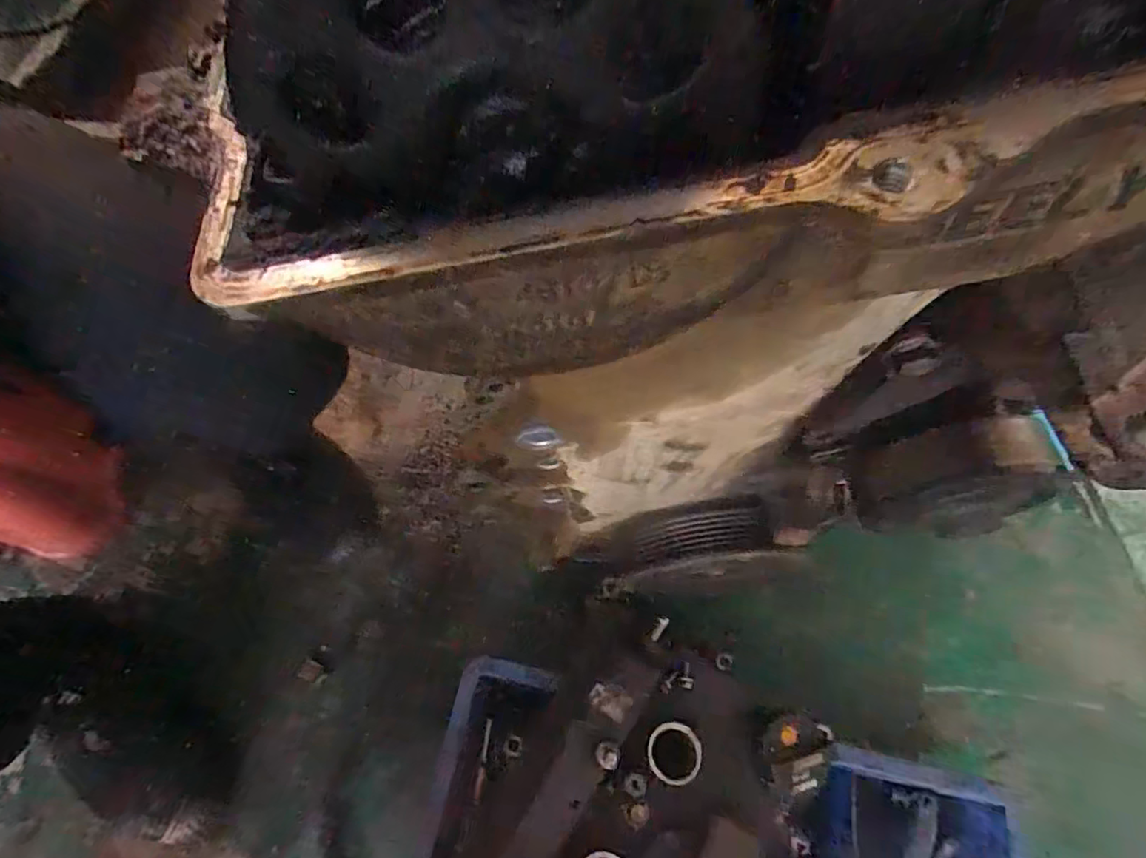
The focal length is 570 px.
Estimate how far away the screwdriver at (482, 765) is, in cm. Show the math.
Opposite edges: (491, 719), (476, 803)
True size across the line of sight ≈ 7.8 cm
Size in the image = √((491 - 476)² + (803 - 719)²) = 85 px
Distance from the camera = focal length · true size / size in the image = 570 · 7.8 / 85 = 52.3 cm
